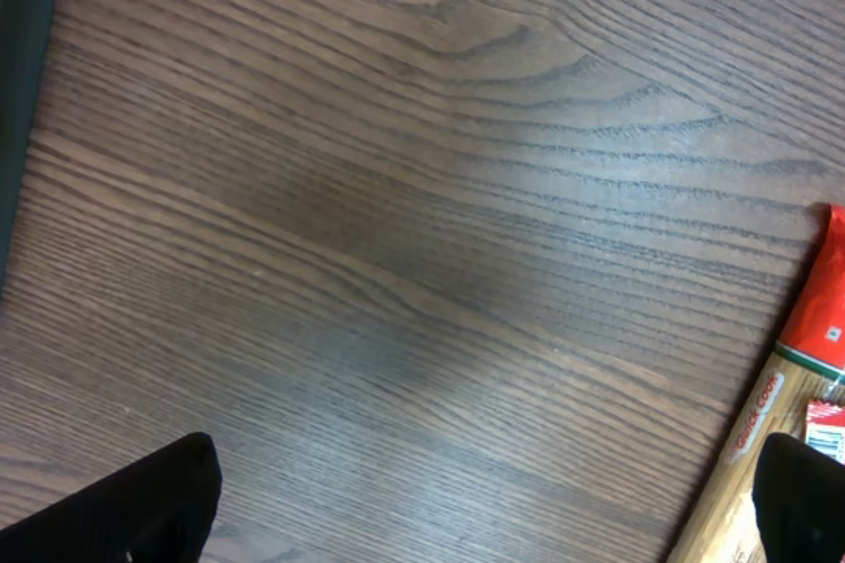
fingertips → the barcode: 19.5 cm.
